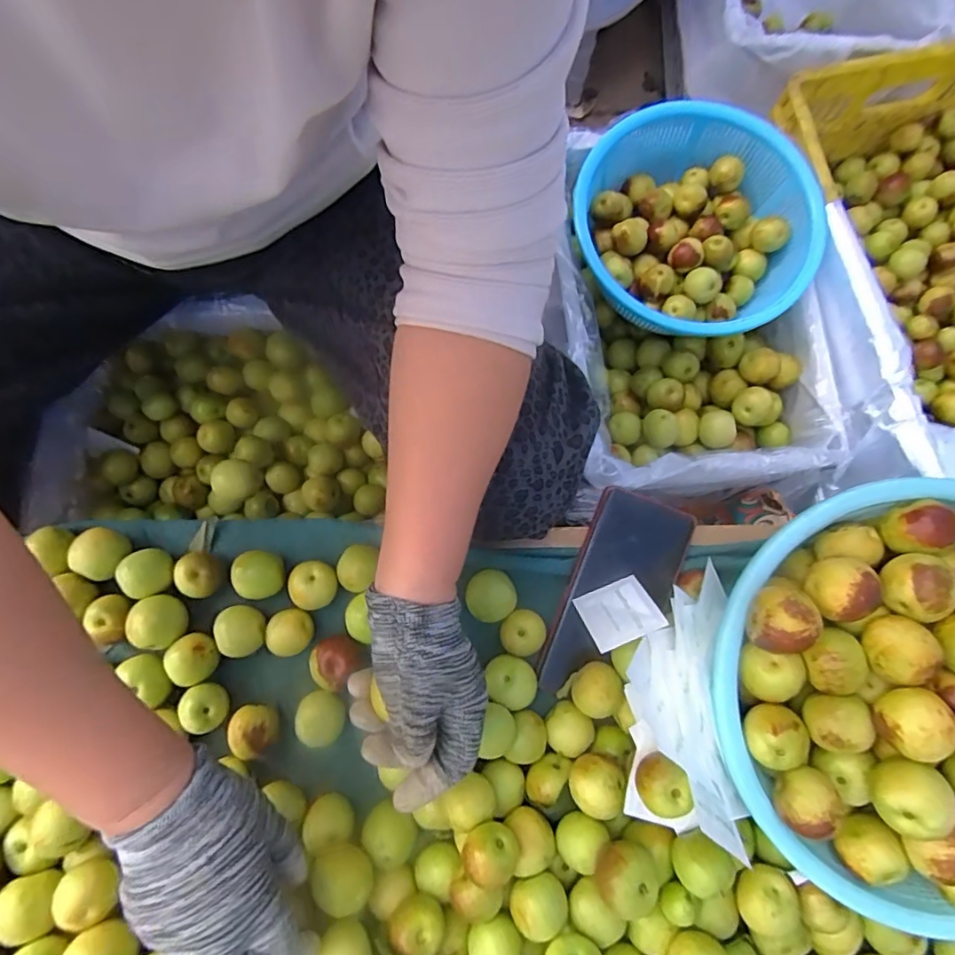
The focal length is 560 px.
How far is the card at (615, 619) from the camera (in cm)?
40.6
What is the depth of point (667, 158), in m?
0.596
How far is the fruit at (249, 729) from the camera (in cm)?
40.6
